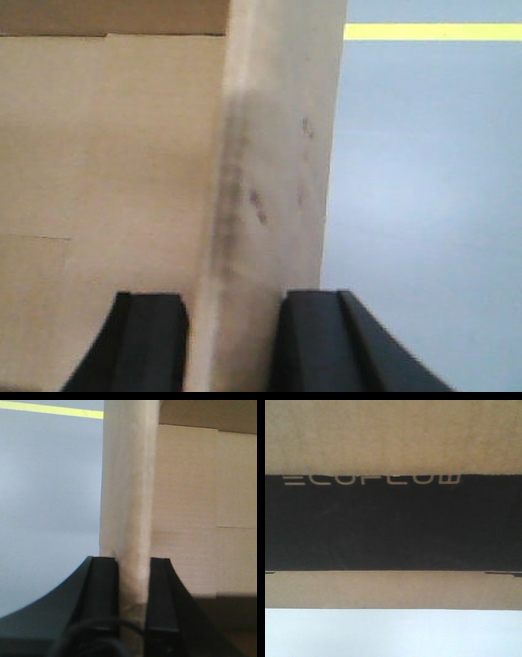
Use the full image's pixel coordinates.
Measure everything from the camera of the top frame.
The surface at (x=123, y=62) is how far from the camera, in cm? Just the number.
35.9
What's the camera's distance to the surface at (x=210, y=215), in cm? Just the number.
8.7
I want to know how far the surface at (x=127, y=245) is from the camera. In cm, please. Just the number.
33.3
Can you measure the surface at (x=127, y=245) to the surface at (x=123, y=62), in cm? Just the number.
11.2
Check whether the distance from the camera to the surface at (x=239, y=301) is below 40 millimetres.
No.
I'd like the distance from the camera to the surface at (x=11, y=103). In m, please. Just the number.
0.363
